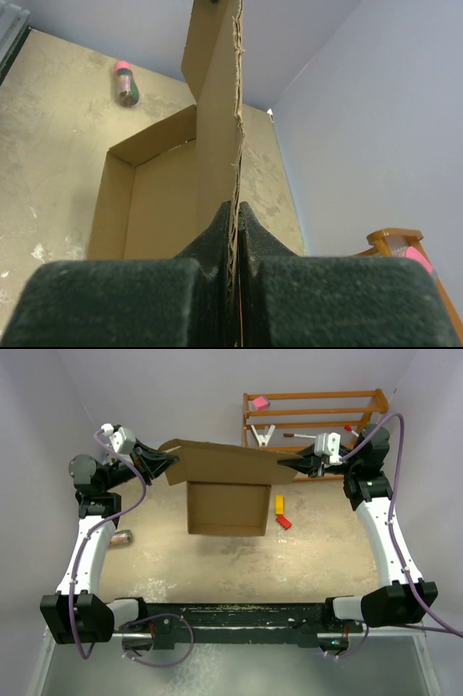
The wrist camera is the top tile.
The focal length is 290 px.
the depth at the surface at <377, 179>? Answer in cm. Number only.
60.5

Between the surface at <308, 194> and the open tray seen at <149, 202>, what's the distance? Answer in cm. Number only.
47.7

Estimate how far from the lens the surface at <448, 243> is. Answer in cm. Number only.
46.5

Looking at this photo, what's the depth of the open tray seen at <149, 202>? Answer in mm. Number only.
429

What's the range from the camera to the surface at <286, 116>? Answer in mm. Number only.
936

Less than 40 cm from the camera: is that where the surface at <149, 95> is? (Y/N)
N

